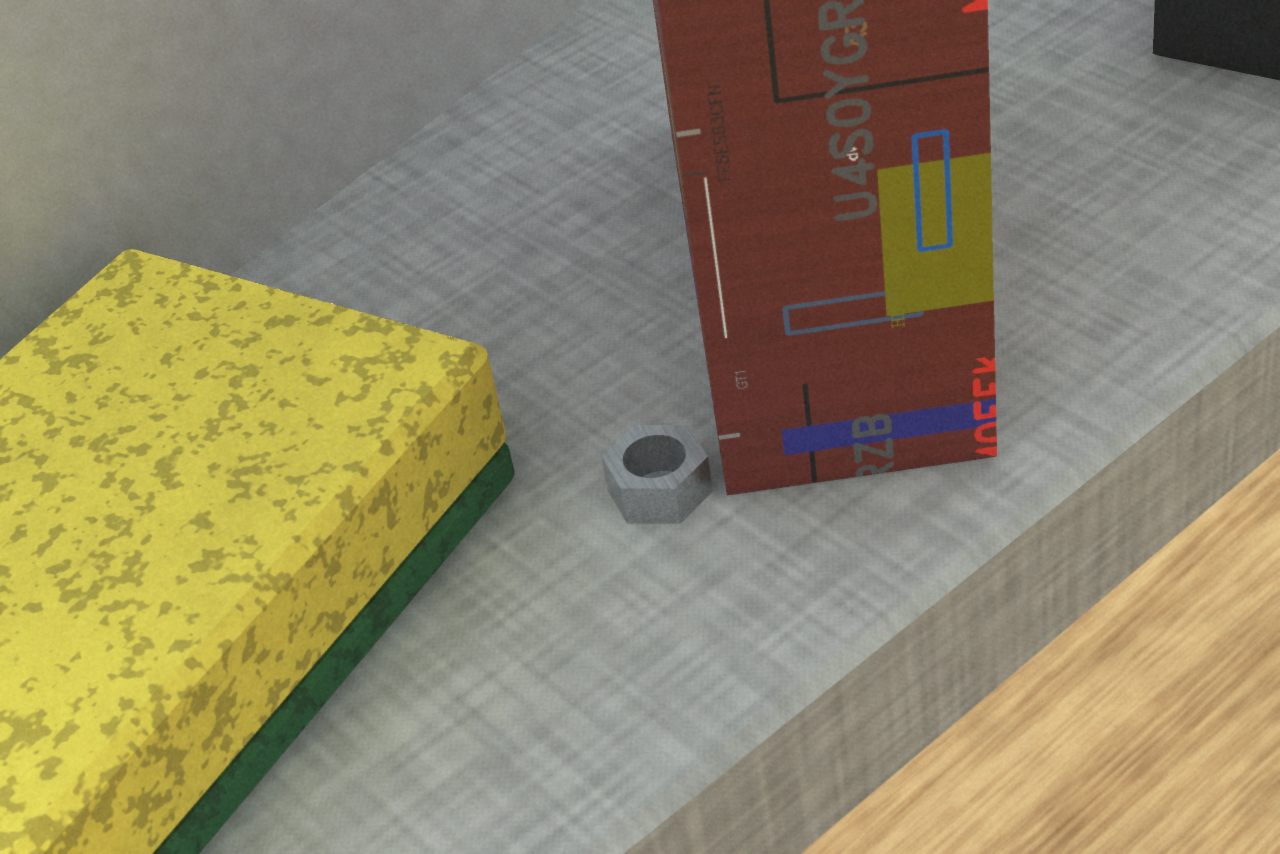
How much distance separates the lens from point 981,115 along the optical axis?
0.24 meters

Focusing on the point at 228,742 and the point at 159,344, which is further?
the point at 159,344

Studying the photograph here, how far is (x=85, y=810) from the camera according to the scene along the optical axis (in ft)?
0.74

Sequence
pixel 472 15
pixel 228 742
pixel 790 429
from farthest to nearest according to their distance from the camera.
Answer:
1. pixel 472 15
2. pixel 790 429
3. pixel 228 742

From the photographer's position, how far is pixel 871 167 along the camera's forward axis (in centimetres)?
24.9

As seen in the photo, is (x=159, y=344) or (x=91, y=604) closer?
(x=91, y=604)

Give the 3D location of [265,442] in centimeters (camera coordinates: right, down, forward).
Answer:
(-4.8, 0.2, 26.6)

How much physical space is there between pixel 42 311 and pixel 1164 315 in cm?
16.6

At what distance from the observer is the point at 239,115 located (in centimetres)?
32.8

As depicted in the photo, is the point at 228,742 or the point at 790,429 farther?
the point at 790,429

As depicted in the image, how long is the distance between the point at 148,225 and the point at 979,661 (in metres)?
0.14

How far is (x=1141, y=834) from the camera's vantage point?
132.1 cm

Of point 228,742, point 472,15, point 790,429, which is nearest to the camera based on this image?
point 228,742

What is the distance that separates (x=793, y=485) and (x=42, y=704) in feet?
0.34

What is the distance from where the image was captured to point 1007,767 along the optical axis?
4.510 ft

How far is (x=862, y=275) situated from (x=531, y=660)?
0.07m

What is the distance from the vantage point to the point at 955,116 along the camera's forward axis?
24.5cm

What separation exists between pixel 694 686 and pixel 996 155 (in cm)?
12.0

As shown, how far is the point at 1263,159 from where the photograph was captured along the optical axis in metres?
0.33

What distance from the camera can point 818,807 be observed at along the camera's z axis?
0.27 metres

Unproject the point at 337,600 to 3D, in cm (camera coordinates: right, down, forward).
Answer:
(-3.8, 2.2, 25.9)

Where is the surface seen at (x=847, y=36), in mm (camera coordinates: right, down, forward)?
(24, -45, 237)

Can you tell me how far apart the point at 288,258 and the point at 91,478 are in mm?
83
